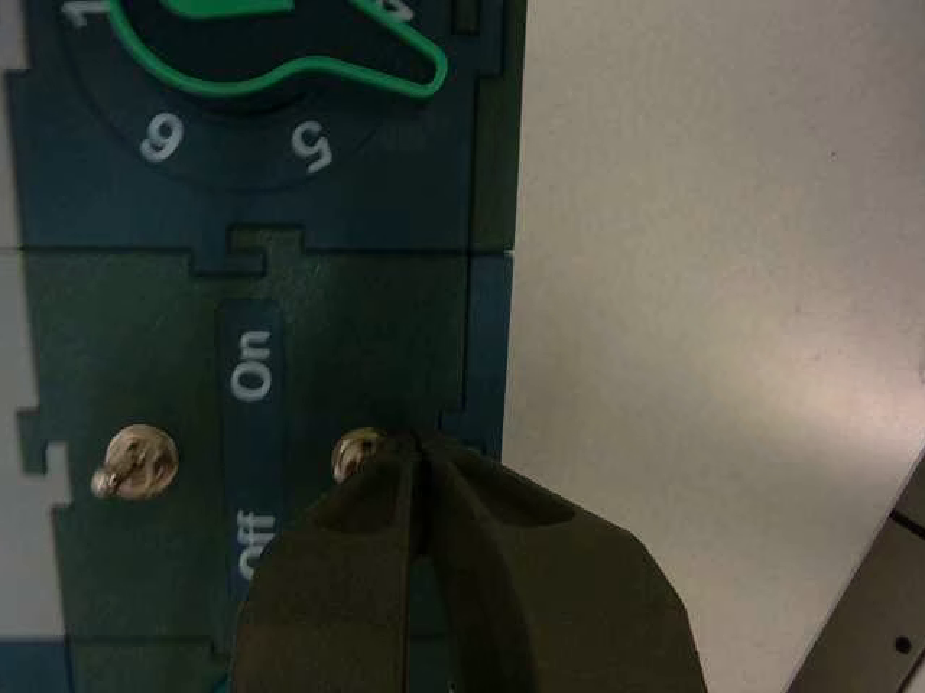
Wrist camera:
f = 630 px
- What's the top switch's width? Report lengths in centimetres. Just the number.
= 1.7
